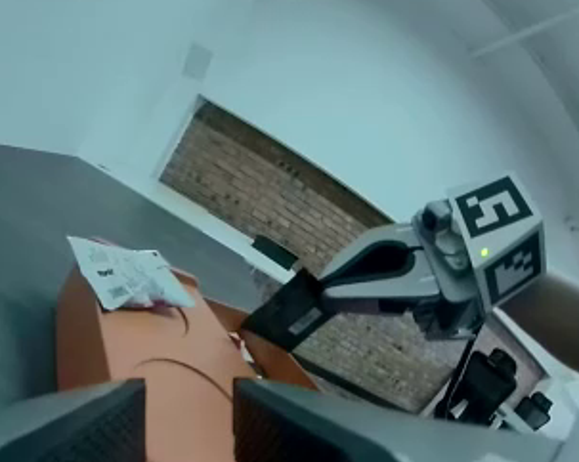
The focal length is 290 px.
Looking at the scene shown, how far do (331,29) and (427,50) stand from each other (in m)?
0.725

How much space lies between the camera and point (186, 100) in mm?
1567

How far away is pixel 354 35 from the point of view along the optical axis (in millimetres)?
1791

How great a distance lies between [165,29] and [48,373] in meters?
1.337

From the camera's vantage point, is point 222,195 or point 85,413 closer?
point 85,413

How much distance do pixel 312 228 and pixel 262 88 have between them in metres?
0.970

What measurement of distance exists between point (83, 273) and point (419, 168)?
86.18 inches

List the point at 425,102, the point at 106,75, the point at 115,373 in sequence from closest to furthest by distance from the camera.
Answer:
1. the point at 115,373
2. the point at 106,75
3. the point at 425,102

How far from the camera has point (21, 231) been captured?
0.254 meters

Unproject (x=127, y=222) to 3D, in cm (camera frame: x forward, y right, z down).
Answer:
(56.9, -35.5, -2.2)

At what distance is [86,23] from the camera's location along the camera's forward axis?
0.545 metres

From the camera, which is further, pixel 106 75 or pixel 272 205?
pixel 272 205

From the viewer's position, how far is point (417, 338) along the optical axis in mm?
2513

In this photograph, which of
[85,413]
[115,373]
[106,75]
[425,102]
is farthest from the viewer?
[425,102]

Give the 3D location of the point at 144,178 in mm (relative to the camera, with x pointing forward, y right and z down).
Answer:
(1365, -742, -289)

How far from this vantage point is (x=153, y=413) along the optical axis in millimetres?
110

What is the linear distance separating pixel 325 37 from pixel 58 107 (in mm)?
1693

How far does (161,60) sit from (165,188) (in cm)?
68.6

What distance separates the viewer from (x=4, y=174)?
344mm

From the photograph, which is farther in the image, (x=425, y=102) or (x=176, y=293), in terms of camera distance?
(x=425, y=102)

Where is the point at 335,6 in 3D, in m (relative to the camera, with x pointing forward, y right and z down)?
(1.733, 0.397, -1.465)

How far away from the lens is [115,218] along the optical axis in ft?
1.766

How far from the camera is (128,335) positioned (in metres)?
0.146
